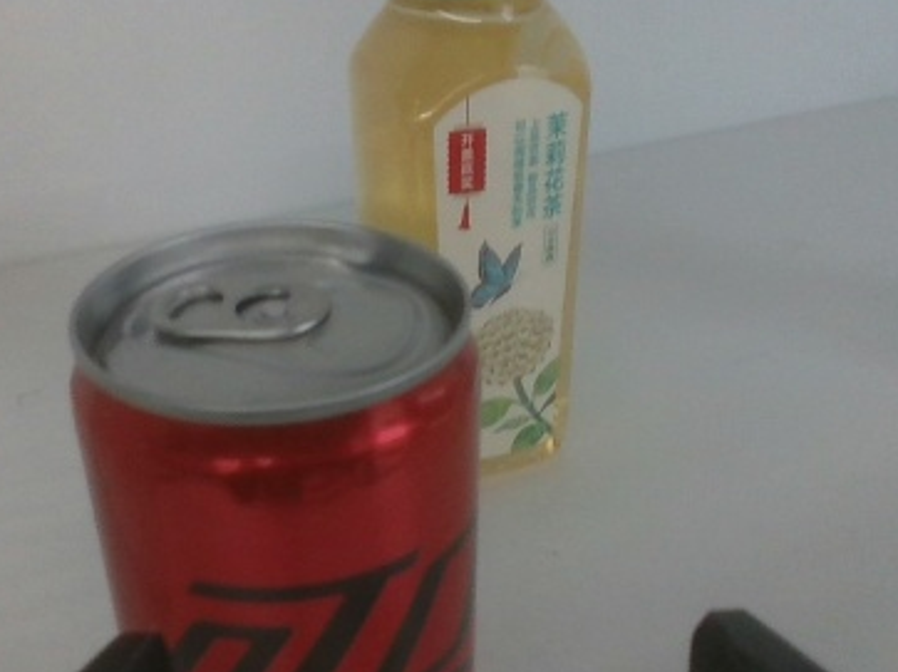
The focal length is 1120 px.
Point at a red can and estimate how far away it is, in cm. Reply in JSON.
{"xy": [279, 395], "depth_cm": 13.8}
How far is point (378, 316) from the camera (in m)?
0.157
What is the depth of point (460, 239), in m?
0.303
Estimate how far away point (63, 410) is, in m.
0.409
